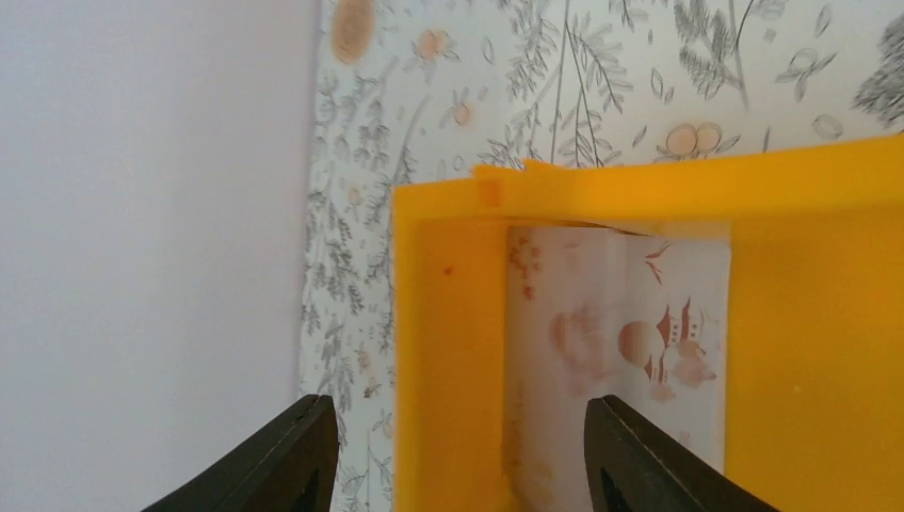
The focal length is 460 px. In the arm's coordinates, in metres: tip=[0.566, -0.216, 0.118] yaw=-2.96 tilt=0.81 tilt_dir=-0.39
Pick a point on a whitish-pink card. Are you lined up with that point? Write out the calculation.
Whitish-pink card: at (618, 341)
Spot straight below the gripper: (577, 370)
Error right in the picture ≈ 0.012 m
Error up in the picture ≈ 0.010 m
Picture right, in the arm's axes = (cos(yaw), sin(yaw)) = (cos(-2.96), sin(-2.96)) = (-0.984, -0.181)
Picture up, in the arm's axes = (-sin(yaw), cos(yaw)) = (0.181, -0.984)
Move = error right * picture right + error up * picture up = 0.012 * (-0.984, -0.181) + 0.010 * (0.181, -0.984) = (-0.010, -0.012) m
New position = tip + move = (0.566, -0.216) + (-0.010, -0.012) = (0.556, -0.228) m
Distance to move = sqrt((-0.010)^2 + (-0.012)^2) = 0.016 m
Lined up (within 0.02 m)? 0.016 < 0.02, so yes
